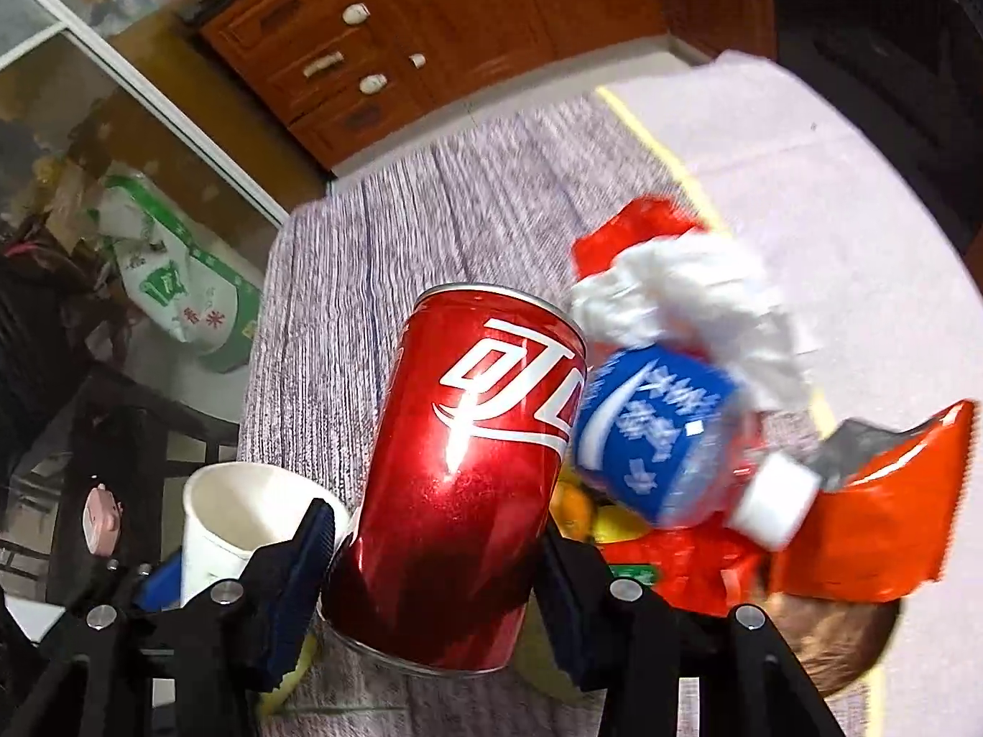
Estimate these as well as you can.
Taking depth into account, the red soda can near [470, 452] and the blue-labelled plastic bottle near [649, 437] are 7.3cm apart.
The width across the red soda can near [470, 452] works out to 4.5cm.
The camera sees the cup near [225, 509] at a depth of 16.9cm.
